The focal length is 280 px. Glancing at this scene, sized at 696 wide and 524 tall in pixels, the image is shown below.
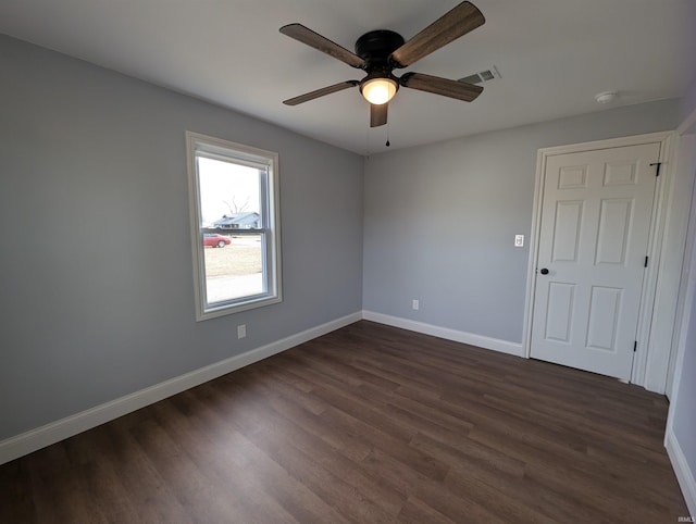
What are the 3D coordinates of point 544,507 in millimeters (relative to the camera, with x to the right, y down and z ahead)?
(987, 1233, 1407)

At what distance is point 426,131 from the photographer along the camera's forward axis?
3.04 metres

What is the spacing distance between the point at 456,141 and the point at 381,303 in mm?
2347

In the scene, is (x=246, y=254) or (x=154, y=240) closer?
(x=154, y=240)

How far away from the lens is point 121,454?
1.73 m

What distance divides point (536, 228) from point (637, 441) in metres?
1.86

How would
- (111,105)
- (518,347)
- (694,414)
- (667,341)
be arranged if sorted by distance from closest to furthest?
(694,414) < (111,105) < (667,341) < (518,347)

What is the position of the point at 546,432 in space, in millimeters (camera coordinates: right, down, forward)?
(1372, 1177, 1936)

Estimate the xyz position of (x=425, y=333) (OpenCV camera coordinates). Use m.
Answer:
(1.04, 0.95, 3.74)

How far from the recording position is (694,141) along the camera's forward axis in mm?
2115

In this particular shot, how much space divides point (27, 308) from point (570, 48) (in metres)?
3.60

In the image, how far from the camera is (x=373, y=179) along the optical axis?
4.07 metres

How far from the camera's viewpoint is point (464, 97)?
1.69m

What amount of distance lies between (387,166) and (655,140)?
8.46ft

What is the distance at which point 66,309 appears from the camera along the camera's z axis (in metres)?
1.83

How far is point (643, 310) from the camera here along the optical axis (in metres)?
2.46

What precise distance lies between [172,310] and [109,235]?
0.72 m

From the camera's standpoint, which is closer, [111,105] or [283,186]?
[111,105]

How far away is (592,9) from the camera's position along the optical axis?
1.37 metres

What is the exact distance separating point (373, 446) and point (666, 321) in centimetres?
263

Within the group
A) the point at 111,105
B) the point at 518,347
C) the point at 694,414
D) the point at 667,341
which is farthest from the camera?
the point at 518,347

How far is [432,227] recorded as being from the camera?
11.8ft

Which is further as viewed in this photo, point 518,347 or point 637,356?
point 518,347
